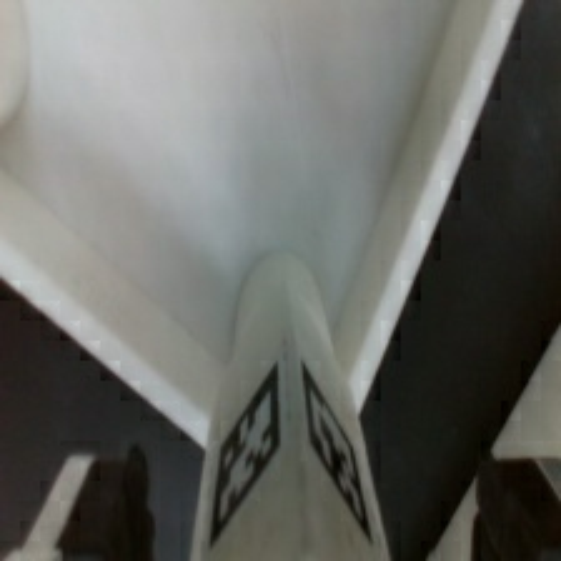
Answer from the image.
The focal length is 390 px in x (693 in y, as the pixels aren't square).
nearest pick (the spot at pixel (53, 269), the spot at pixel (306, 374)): the spot at pixel (306, 374)
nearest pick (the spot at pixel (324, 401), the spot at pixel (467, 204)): the spot at pixel (324, 401)
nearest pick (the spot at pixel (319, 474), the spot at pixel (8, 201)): the spot at pixel (319, 474)
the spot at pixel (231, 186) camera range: 142 mm
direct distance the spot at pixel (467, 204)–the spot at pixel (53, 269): 142 mm
